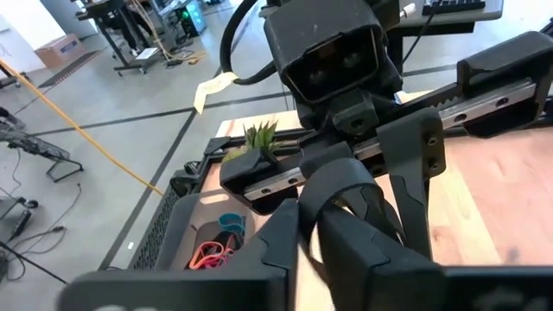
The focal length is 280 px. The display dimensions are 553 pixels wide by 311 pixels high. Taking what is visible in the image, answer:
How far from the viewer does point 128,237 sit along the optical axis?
177.2cm

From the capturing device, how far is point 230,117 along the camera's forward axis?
2516 mm

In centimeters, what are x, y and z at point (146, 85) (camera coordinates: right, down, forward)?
(-172.0, -95.3, 361.9)

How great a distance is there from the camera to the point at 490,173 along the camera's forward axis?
480 mm

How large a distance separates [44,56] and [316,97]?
667.1 centimetres

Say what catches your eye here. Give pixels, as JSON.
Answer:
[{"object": "black band", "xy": [304, 226]}]

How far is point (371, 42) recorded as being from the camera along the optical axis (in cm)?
13.4

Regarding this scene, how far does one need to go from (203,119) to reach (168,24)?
254.1 centimetres

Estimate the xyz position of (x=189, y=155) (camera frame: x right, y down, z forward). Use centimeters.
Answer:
(-71.3, -1.9, 224.0)

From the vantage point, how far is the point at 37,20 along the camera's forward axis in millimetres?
4894

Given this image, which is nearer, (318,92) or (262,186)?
(318,92)

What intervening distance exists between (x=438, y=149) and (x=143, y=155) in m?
2.62

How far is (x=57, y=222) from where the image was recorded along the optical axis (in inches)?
81.45

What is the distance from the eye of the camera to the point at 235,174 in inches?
6.89

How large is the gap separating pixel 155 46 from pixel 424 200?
4787mm

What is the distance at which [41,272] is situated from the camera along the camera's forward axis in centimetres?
175.1

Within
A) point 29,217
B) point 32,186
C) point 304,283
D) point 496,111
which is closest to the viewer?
point 496,111

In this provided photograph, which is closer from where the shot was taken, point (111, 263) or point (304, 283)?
point (304, 283)
